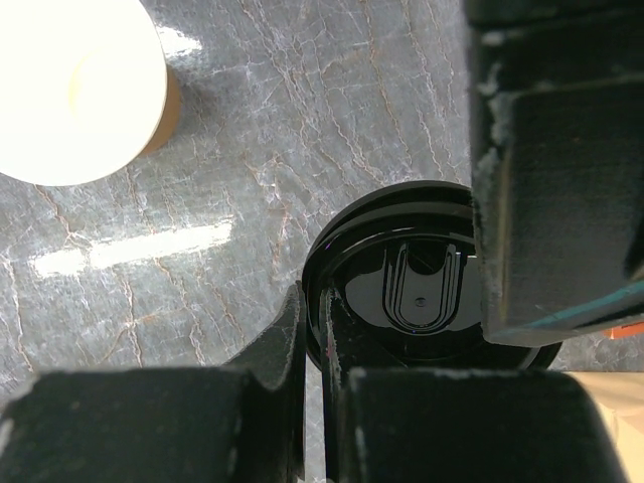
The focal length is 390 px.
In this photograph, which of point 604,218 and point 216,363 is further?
point 216,363

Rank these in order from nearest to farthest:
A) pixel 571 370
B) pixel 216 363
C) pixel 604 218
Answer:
pixel 604 218
pixel 216 363
pixel 571 370

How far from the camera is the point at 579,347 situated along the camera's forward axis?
31.9 centimetres

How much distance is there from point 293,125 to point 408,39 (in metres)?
0.092

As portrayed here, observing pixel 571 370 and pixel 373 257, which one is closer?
pixel 373 257

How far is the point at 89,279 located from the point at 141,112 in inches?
5.90

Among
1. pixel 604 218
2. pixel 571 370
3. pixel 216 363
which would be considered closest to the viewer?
pixel 604 218

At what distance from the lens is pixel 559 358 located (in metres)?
0.319

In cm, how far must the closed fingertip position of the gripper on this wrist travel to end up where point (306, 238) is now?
12.4

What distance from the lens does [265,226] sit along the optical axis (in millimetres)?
266

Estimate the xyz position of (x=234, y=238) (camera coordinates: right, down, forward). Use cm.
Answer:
(-5.7, -0.2, 26.5)

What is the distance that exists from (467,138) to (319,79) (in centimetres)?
10.9

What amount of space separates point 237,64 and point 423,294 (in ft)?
0.605

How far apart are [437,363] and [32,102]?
19.2 cm

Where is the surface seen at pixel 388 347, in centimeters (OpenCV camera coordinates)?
(2.8, 4.3, 16.1)

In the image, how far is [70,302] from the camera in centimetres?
26.0

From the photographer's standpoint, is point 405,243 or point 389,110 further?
point 389,110

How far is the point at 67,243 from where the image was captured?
0.826ft

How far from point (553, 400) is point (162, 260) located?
0.856 ft

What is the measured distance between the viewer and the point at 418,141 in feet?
0.874

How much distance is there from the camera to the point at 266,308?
0.911 ft

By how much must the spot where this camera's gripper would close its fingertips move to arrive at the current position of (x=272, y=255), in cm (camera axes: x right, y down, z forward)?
(-3.1, -1.2, 12.1)

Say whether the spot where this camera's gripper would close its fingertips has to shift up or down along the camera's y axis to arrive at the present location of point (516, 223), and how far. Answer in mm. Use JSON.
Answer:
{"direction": "up", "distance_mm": 23}

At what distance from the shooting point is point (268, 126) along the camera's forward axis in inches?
9.93

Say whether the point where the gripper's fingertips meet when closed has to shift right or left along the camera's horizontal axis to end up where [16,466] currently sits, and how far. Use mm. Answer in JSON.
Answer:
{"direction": "left", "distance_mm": 21}

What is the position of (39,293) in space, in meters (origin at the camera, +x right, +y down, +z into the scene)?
(-0.185, 0.034, 0.256)

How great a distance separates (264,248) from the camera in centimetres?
26.8
